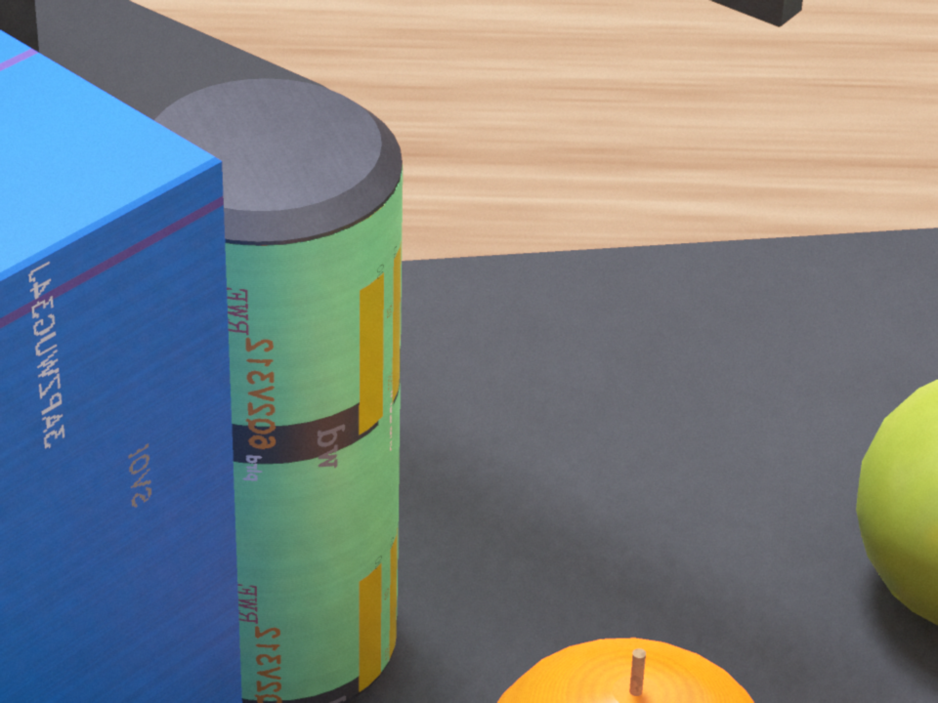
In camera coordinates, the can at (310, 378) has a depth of 52.2 cm.
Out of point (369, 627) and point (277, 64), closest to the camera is point (369, 627).
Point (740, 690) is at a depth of 52.7 cm.
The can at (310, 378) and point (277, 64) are 26.3 cm apart.
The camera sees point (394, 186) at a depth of 51.5 cm.
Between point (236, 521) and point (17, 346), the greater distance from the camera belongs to point (236, 521).
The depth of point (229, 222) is 50.1 cm.
